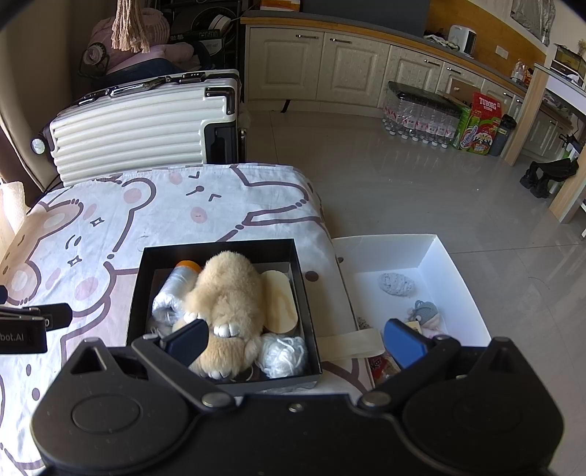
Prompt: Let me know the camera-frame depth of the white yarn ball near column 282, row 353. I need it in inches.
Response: 10.4in.

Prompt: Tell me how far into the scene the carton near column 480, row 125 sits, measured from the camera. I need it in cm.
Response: 116.9cm.

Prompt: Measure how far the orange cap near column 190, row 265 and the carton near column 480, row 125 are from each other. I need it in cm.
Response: 162.0cm.

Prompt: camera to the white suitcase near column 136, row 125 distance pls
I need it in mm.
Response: 461mm.

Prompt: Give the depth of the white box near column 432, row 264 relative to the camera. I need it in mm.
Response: 592mm.

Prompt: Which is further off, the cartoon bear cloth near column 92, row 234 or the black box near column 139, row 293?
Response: The cartoon bear cloth.

